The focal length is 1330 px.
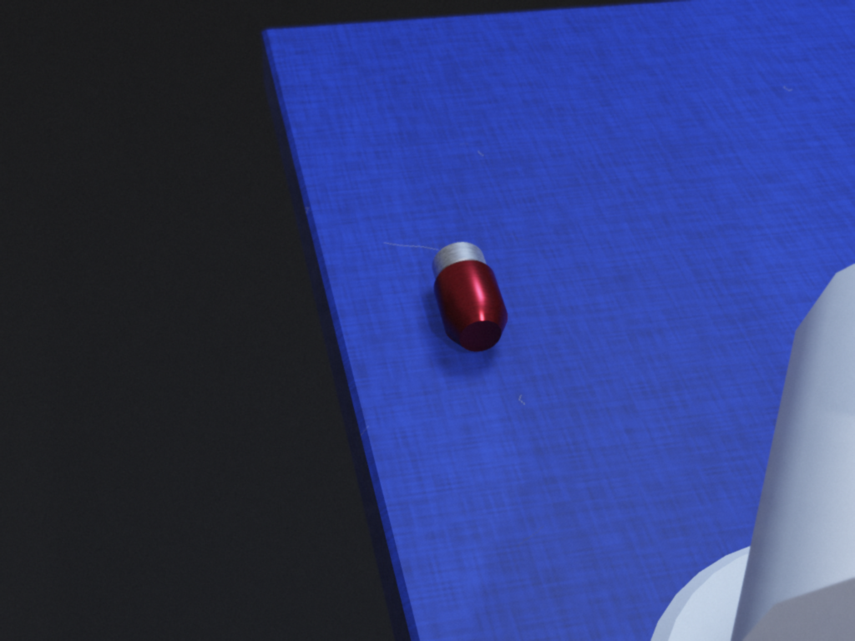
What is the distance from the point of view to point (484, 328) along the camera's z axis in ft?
1.40

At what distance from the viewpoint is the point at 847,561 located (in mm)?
216

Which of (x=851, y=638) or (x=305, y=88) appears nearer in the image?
(x=851, y=638)

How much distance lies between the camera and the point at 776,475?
10.21 inches

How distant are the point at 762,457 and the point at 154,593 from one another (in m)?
1.03

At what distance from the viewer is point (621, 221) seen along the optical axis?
0.49 metres

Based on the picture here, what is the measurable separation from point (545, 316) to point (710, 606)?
14.9 centimetres

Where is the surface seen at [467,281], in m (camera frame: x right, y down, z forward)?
(0.013, -0.013, 0.432)

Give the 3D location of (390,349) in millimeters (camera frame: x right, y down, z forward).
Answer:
(-12, 9, 437)

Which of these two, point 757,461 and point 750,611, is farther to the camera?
point 757,461

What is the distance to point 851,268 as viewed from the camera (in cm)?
28.5

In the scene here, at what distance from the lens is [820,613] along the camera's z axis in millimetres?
220

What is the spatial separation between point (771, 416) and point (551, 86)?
0.649ft

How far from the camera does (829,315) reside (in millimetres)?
277

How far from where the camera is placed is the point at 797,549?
0.23 meters

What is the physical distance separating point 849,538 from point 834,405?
38 millimetres

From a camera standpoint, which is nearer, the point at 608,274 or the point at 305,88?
the point at 608,274
